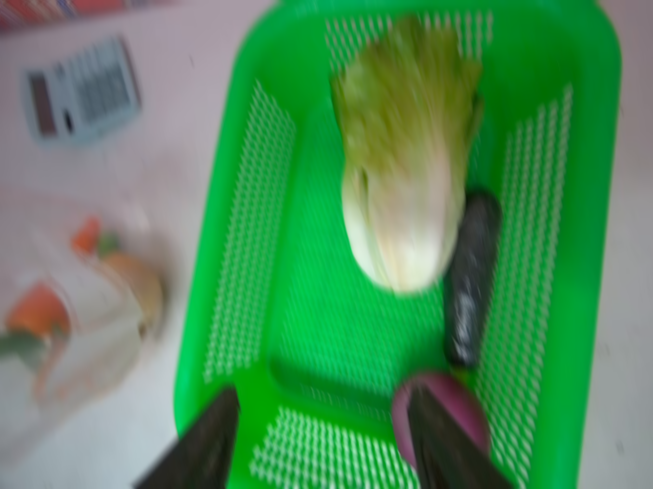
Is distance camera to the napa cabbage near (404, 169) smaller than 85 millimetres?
no
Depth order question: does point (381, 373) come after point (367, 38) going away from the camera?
yes
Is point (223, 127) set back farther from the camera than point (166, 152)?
no
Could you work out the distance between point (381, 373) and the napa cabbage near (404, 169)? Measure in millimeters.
Estimated: 186 millimetres.
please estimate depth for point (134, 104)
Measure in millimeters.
That's 365 millimetres.
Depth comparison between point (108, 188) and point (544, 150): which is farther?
Point (108, 188) is farther.
